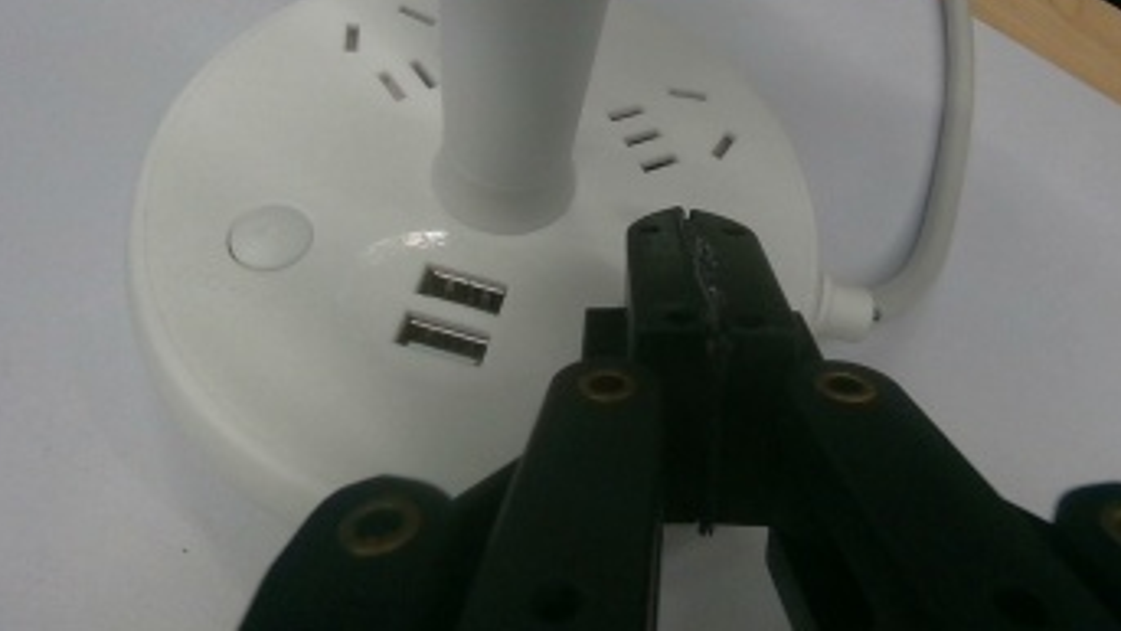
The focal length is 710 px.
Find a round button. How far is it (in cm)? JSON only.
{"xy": [269, 237], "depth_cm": 10.7}
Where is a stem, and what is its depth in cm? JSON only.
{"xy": [534, 27], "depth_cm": 7.0}
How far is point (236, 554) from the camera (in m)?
0.110
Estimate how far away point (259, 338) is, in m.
0.099
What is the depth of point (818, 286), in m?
0.124
